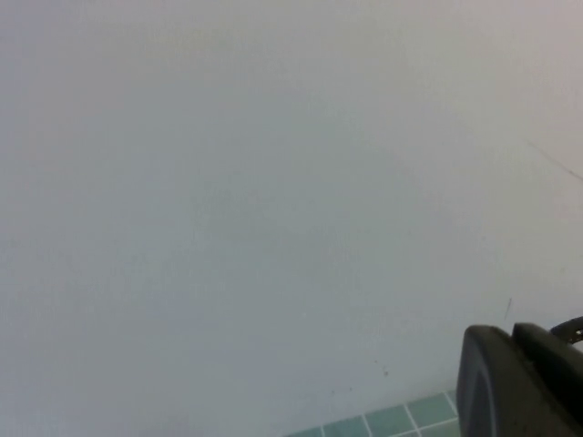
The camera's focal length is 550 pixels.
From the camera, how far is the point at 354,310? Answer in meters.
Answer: 0.59 meters
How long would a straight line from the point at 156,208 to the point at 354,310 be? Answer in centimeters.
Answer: 24 centimeters
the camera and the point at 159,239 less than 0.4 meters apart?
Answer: no
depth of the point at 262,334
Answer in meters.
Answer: 0.58 meters
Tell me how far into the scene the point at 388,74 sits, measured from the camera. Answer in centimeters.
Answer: 50 centimeters
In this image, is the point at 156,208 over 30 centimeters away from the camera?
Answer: yes
